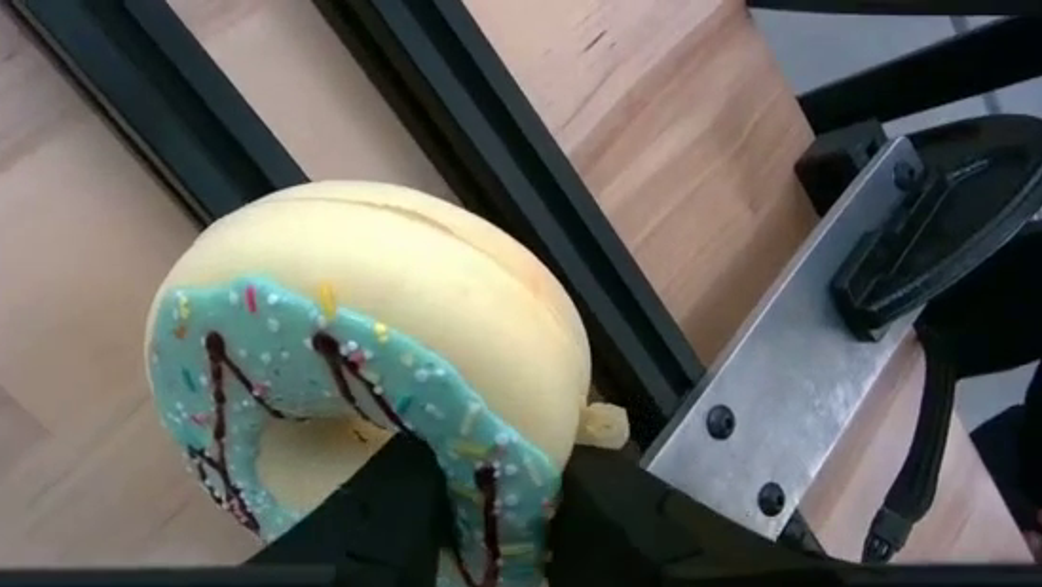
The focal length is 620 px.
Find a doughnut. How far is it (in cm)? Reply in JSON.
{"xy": [359, 320], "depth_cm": 7.9}
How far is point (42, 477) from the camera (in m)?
0.123
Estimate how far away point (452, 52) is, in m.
0.147
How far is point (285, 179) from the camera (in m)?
0.129
